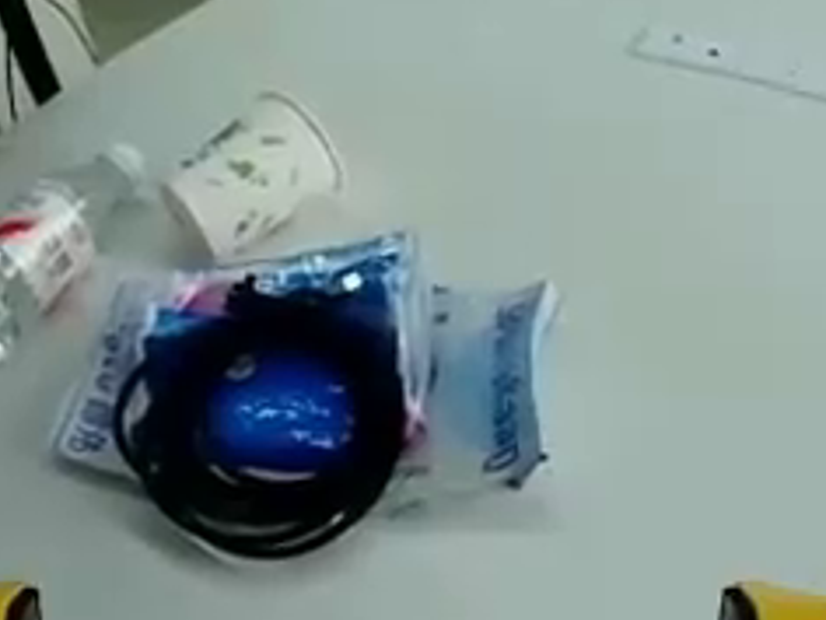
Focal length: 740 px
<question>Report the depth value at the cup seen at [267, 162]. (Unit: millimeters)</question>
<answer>About 370 mm.</answer>
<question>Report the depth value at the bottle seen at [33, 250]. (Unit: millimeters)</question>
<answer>About 362 mm.</answer>
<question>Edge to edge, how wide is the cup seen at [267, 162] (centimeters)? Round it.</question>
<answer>Around 6 cm, I'd say.</answer>
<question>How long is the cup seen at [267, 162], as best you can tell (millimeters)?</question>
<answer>I'd guess 84 mm.</answer>
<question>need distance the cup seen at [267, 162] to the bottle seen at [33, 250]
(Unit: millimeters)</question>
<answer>That's roughly 132 mm.</answer>
